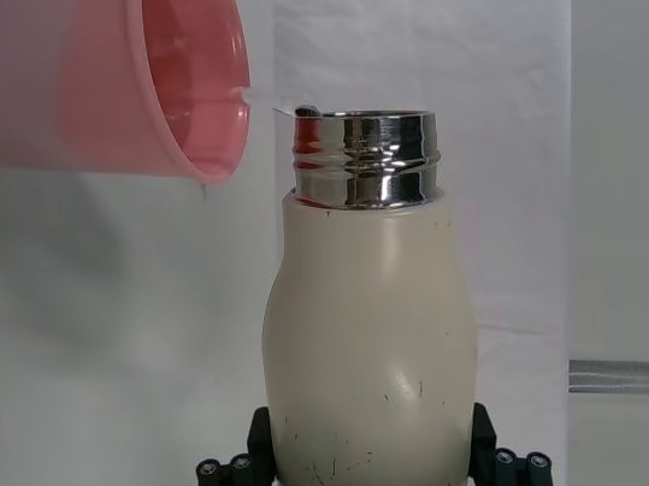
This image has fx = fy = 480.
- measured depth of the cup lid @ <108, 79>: 0.114 m
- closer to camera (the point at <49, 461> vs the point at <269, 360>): the point at <269, 360>
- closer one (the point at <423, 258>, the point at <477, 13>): the point at <423, 258>
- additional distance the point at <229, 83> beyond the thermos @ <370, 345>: 0.046 m
